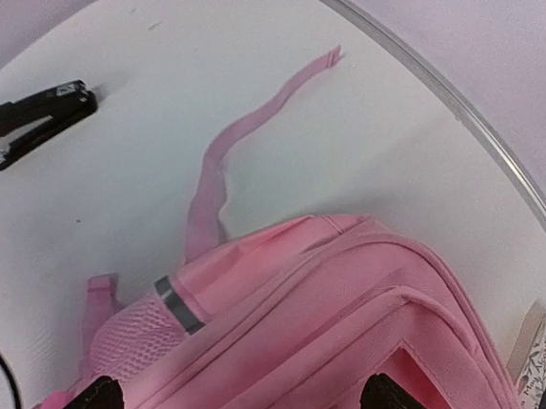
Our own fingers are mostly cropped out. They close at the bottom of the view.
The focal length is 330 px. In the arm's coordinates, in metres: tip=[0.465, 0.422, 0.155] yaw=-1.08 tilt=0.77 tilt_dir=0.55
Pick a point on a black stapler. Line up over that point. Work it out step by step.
Black stapler: pixel (60, 105)
Where the gripper would land: (261, 355)
Gap right in the image: about -0.205 m
Gap up in the image: about 0.238 m
Image right, in the arm's axes = (cos(yaw), sin(yaw)) = (cos(-1.08), sin(-1.08)) = (0.471, -0.882)
Image up, in the arm's axes = (-sin(yaw), cos(yaw)) = (0.882, 0.471)
Move = gap right * image right + gap up * image up = -0.205 * (0.471, -0.882) + 0.238 * (0.882, 0.471) = (0.113, 0.293) m
New position = tip + move = (0.465, 0.422) + (0.113, 0.293) = (0.578, 0.715) m
Length of the move = sqrt(0.113^2 + 0.293^2) = 0.314 m
Lined up to begin with (within 0.02 m)? 0.314 >= 0.02, so no
